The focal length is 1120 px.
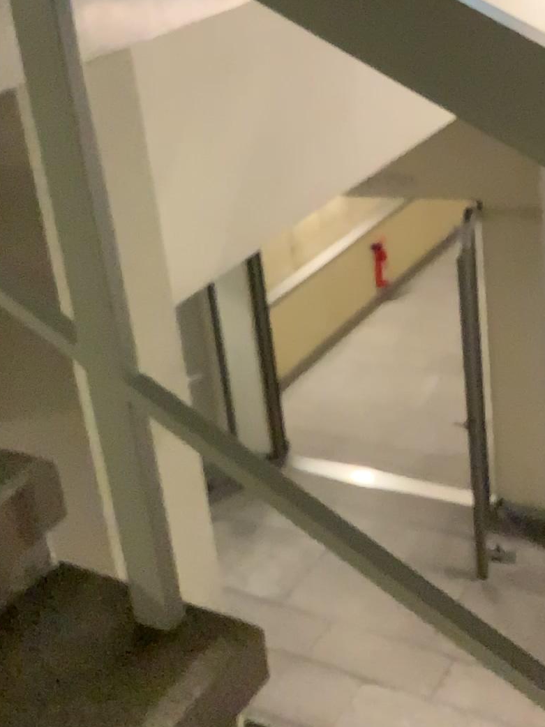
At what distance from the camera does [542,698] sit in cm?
111

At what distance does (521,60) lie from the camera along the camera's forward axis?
0.84 meters

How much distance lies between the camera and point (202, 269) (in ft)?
10.5

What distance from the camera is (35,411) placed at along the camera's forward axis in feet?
8.38

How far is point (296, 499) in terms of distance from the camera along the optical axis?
3.89ft

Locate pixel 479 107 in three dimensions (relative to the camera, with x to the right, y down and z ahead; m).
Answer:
(0.16, -0.20, 0.88)

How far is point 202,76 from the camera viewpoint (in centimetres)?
317

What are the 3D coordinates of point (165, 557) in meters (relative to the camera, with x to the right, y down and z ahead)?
(-0.13, 0.23, 1.33)

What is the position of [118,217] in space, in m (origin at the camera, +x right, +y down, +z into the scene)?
(-0.35, -0.34, 2.56)

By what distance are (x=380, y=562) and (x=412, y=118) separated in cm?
328

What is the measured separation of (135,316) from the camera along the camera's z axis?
8.80 ft

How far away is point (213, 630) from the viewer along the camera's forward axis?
4.55 ft

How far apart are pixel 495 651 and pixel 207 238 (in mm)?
2229

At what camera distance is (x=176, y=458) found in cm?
128
